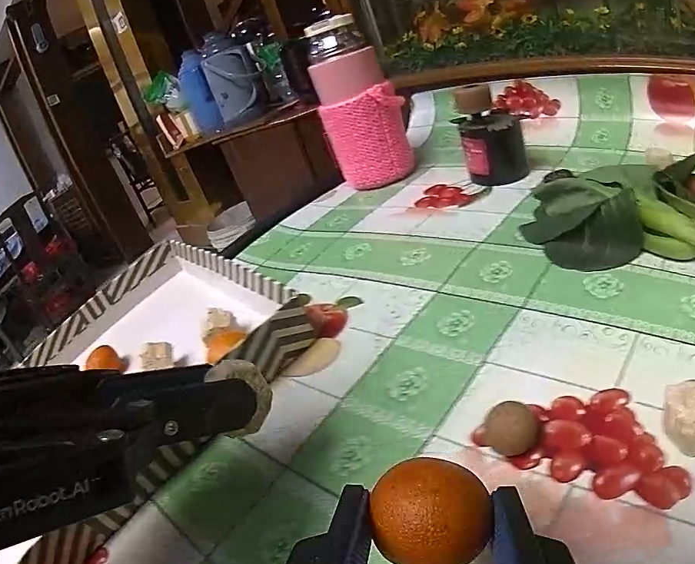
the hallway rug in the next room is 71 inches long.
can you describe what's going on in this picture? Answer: a gripper is holding a round orange fruit over a table with a green and white patterned cloth, while another black robot arm reaches in from the left. there's a striped-edge box with a few items in it, plus a bottle, a dark jar and some leafy greens on the table. behind the table is a room with wooden furniture and some containers.
Tell me how far it is between the brown round fruit near (512, 428) and the orange near (430, 515). Measure in inches. A rough figure will do. Answer: 3 inches
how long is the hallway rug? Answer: 71 inches
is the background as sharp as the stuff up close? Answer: no, the background looks a bit softer and less detailed than the things up close.
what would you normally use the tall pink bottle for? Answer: holding drinks
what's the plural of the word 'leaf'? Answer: the plural of 'leaf' is 'leaves'.
